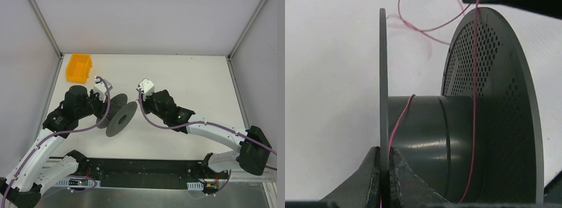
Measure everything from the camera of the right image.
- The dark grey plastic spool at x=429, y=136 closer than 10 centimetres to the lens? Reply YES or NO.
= NO
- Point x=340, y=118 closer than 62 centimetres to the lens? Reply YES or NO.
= YES
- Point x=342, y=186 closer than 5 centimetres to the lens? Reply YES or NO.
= NO
